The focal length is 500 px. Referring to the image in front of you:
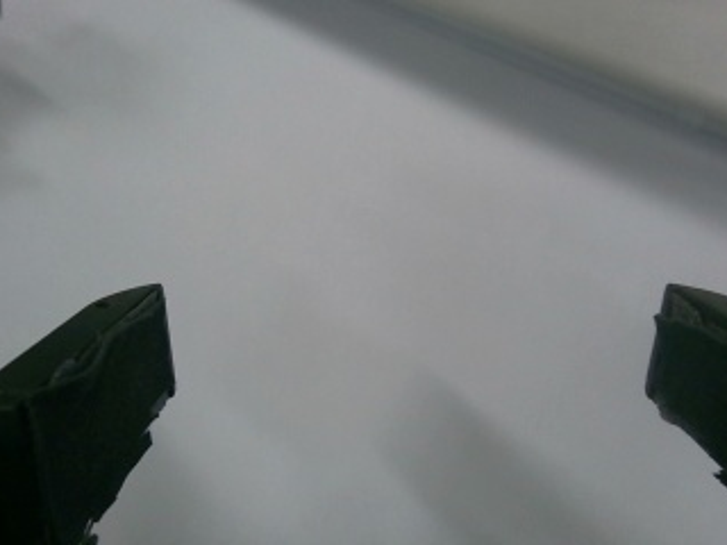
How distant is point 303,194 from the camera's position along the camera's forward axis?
20.8cm

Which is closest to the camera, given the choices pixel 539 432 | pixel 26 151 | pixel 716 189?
pixel 539 432

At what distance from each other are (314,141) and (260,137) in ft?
0.09

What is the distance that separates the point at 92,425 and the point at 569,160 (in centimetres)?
19.2

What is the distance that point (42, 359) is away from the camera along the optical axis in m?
0.07

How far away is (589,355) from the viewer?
15.6 centimetres

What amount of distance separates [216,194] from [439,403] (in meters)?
0.13

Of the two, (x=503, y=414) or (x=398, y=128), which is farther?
(x=398, y=128)

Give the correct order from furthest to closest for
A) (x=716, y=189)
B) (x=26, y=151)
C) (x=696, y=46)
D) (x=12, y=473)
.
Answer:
(x=26, y=151) → (x=696, y=46) → (x=716, y=189) → (x=12, y=473)

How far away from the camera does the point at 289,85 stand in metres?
0.25

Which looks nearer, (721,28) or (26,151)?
(721,28)

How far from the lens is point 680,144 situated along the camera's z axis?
0.647ft

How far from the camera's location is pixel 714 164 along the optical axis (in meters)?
0.19

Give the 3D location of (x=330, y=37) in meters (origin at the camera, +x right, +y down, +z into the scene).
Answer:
(-0.018, -0.129, 0.270)

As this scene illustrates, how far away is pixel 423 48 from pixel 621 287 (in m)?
0.16

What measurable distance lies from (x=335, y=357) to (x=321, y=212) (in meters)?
0.06

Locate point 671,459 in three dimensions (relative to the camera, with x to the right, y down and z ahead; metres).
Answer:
(0.086, 0.053, 0.138)

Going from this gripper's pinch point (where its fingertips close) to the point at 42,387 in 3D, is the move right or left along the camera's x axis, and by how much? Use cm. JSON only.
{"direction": "left", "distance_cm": 4.8}

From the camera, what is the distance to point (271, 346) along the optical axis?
6.74 inches

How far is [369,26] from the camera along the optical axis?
0.27 meters

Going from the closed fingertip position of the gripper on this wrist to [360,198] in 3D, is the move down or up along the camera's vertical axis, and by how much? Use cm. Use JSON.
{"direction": "up", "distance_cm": 3.7}

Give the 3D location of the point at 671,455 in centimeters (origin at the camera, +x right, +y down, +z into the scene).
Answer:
(8.7, 5.2, 13.8)

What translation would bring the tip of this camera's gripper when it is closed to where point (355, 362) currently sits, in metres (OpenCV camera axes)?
(-0.012, 0.023, 0.052)

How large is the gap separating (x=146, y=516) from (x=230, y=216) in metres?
0.11

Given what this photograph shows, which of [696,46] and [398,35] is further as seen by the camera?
[398,35]

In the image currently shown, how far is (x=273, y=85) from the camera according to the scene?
0.828 feet

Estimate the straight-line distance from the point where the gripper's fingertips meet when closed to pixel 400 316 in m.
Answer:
0.06
